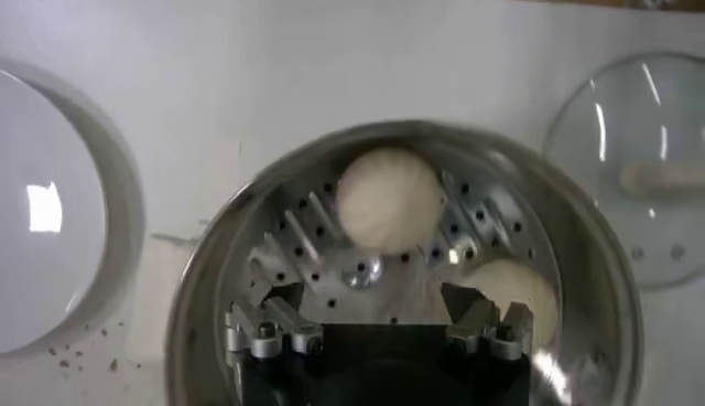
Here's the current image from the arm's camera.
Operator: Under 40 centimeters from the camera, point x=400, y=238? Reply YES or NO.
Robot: YES
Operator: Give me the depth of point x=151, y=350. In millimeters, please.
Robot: 238 millimeters
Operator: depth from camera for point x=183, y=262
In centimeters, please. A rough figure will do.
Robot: 23 centimeters
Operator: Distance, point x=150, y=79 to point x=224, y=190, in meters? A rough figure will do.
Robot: 0.15 meters
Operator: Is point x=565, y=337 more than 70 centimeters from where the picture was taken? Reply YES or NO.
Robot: NO
